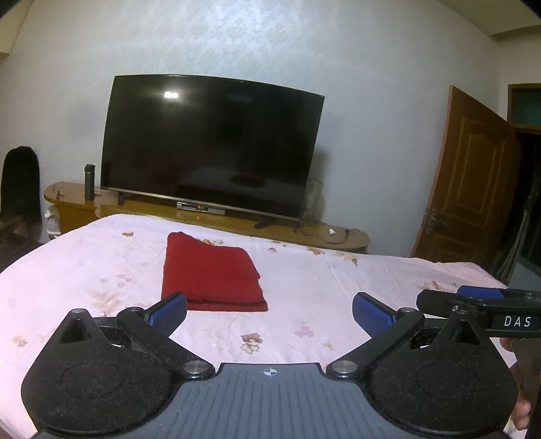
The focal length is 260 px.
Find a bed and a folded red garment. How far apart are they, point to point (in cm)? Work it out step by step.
Bed: pixel (85, 270), depth ~ 47.3 cm
Folded red garment: pixel (211, 274), depth ~ 56.0 cm
Difference across the image ~ 29.9 cm
Depth difference = 56.0 - 47.3 = 8.7 cm
Total distance = sqrt(difference across the image**2 + depth difference**2) = sqrt(29.9**2 + 8.7**2) = 31.1 cm
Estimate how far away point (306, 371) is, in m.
0.061
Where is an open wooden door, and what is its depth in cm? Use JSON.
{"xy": [463, 179], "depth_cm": 142.5}
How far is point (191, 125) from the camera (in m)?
1.161
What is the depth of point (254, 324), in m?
0.499
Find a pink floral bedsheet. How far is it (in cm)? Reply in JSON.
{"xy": [338, 287], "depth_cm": 71.0}
